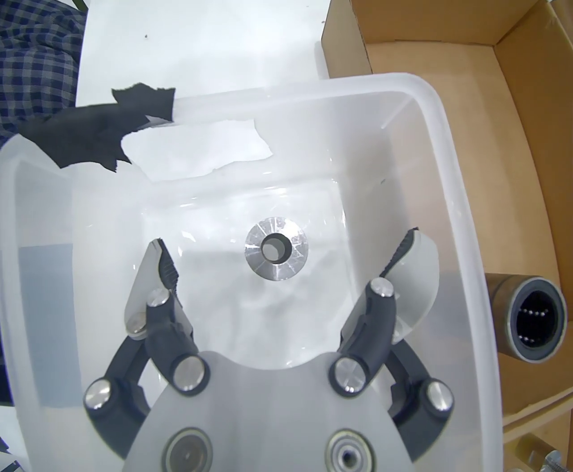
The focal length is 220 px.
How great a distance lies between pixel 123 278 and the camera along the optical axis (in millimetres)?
167

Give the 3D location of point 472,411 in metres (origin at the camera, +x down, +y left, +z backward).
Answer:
(0.082, -0.086, -0.082)

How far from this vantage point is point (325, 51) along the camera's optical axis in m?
0.192

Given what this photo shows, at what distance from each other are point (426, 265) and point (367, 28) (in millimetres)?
219

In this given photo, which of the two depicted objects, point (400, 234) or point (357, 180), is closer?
point (400, 234)

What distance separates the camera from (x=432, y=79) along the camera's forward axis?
19.6 cm

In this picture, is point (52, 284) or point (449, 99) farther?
point (449, 99)

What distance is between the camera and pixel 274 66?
196mm

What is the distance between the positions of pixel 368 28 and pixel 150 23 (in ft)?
0.690

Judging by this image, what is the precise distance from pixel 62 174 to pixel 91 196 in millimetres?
41

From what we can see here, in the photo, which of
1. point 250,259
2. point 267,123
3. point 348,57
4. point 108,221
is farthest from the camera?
point 108,221

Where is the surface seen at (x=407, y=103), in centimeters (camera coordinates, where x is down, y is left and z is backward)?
(-5.7, -6.1, -9.5)

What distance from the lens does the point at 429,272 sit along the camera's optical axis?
83 millimetres

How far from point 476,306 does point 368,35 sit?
0.777 feet

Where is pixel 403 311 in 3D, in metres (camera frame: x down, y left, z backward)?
(0.035, -0.051, -0.084)

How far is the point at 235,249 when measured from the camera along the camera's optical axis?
0.578ft

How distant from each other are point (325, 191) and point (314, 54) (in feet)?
0.446

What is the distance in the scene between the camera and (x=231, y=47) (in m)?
0.197

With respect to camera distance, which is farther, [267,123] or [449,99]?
[449,99]

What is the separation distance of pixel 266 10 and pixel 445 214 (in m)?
0.255

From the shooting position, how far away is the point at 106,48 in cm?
19.3

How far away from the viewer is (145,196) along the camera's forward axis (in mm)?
173

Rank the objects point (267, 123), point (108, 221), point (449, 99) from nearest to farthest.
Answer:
point (267, 123), point (108, 221), point (449, 99)
